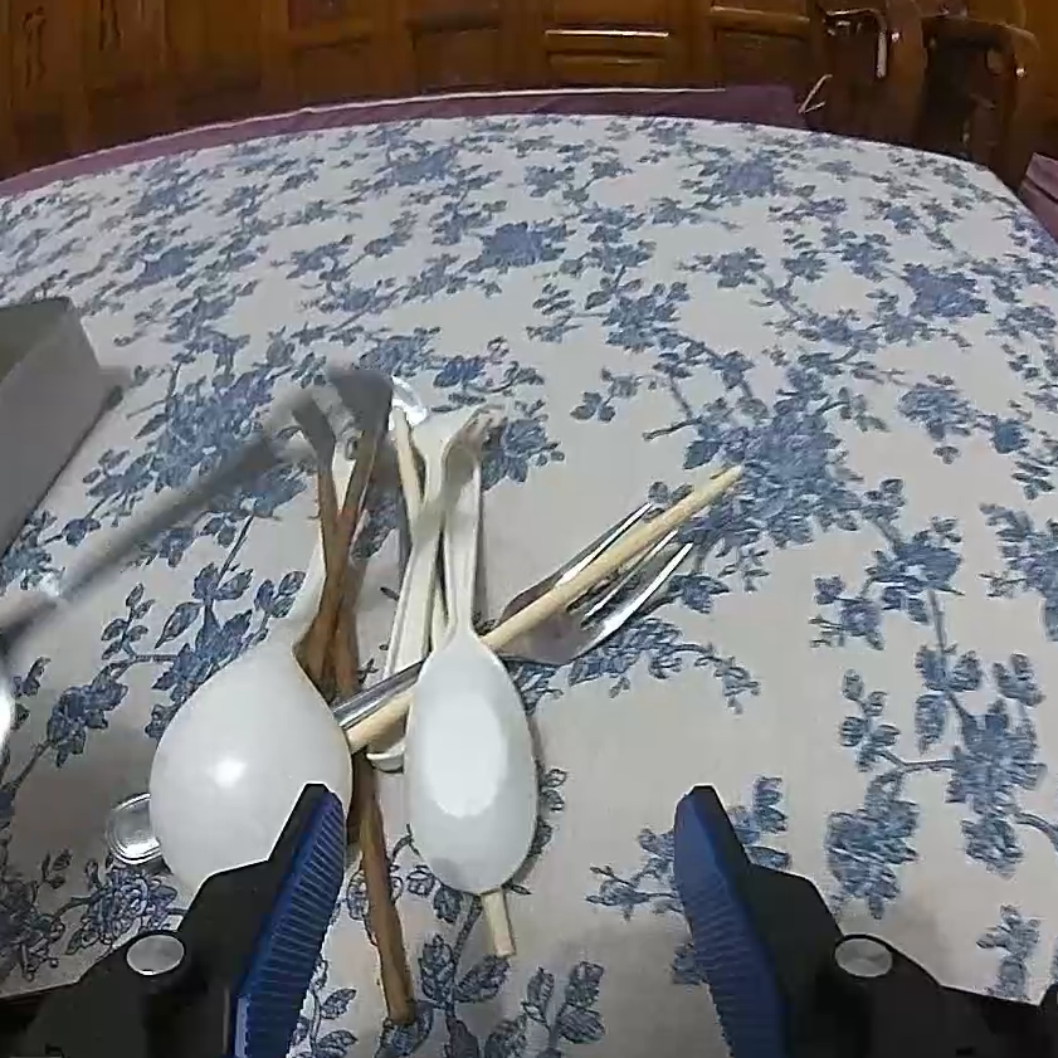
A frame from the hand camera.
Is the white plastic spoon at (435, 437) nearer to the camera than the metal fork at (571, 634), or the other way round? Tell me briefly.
The metal fork sits closer.

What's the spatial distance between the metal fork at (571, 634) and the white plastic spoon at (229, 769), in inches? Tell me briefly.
Best guess: 3.9 inches.

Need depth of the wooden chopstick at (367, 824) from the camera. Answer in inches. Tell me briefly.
Its depth is about 7.4 inches.

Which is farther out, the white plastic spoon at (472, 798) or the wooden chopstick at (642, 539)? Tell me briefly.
I think the wooden chopstick.

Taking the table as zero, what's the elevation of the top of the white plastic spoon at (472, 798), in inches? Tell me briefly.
Its top is 0.9 inches up.

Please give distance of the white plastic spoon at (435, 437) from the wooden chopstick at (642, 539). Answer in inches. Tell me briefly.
Around 3.1 inches.

